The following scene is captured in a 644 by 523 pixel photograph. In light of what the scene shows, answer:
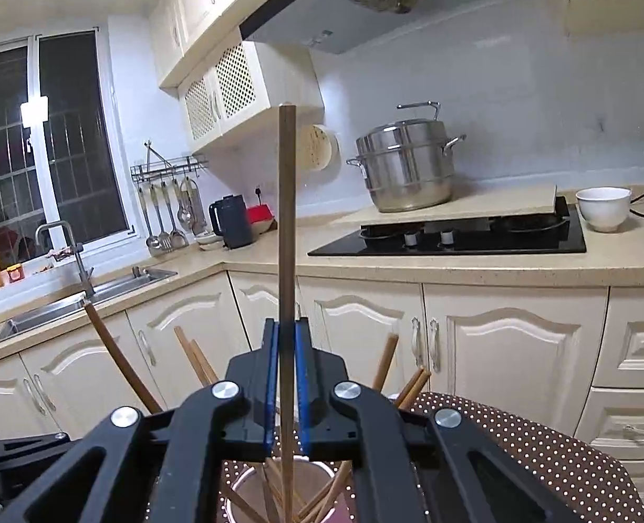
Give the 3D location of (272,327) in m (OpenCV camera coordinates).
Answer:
(-0.017, 0.023, 0.112)

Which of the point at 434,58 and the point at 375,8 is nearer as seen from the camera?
the point at 375,8

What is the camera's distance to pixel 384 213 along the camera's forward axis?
93.8cm

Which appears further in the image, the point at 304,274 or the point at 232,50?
the point at 232,50

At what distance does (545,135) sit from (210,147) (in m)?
1.606

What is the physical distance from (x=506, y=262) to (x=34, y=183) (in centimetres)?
200.4

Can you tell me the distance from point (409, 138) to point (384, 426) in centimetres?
86.3

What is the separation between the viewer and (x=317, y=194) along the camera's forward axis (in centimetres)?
158.2

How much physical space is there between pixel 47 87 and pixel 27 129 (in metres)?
0.262

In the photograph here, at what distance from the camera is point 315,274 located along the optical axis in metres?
0.892

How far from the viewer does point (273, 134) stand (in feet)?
5.323

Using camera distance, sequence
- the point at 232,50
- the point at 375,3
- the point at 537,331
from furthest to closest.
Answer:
the point at 232,50 > the point at 375,3 > the point at 537,331

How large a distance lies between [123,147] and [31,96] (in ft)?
2.229

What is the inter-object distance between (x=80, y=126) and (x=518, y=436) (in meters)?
2.045

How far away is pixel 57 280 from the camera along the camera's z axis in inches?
46.50

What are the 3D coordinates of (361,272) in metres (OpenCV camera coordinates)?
(0.095, 0.026, 0.780)

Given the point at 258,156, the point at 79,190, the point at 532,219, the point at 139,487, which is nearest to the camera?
the point at 139,487

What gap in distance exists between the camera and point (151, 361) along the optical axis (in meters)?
1.006

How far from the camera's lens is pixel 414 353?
746 mm

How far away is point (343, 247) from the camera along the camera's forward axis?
3.235 feet

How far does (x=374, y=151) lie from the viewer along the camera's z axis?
0.875 m

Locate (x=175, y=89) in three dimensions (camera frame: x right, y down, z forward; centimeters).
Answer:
(-84.4, -101.8, 157.1)

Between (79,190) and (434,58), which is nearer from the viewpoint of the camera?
(434,58)
